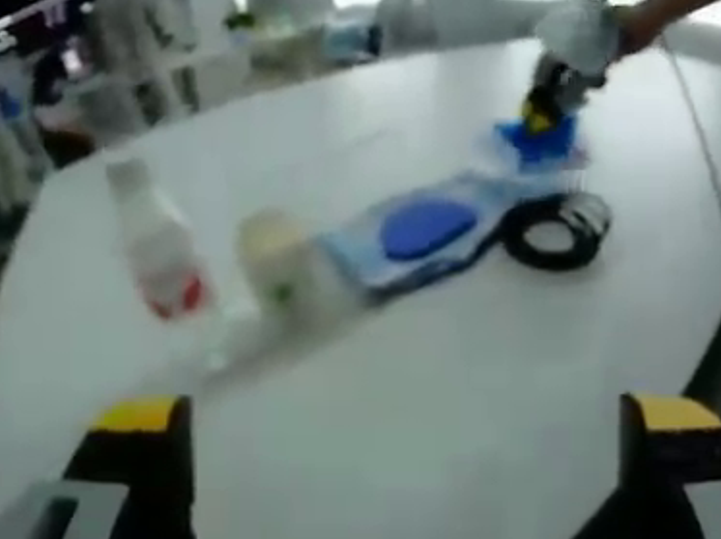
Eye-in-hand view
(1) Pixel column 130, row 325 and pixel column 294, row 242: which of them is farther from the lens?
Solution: pixel column 130, row 325
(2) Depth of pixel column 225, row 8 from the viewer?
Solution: 447.7 cm
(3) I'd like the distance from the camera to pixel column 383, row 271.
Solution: 36.4 cm
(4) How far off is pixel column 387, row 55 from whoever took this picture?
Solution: 223.8 cm
